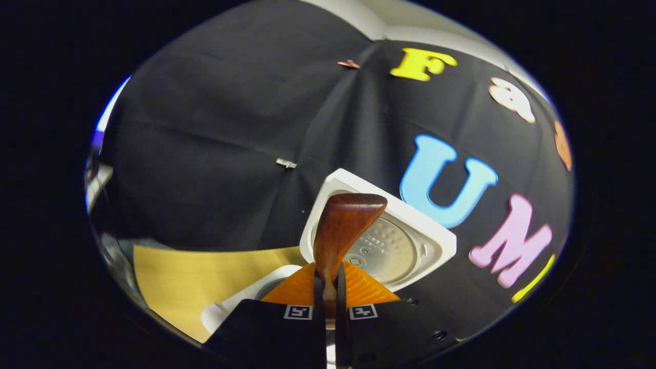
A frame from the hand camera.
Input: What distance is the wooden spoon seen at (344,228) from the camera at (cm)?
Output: 9.2 cm from the camera.
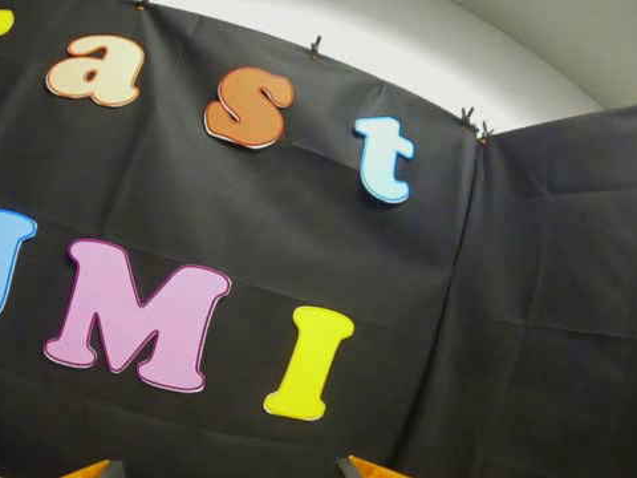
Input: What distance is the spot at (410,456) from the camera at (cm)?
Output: 101.6 cm from the camera.
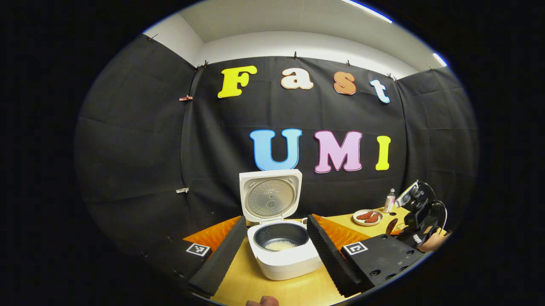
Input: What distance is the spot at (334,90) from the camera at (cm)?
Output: 83.0 cm from the camera.
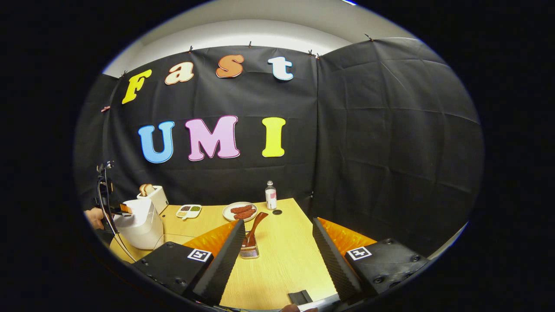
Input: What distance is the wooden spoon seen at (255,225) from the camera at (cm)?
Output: 44.9 cm from the camera.
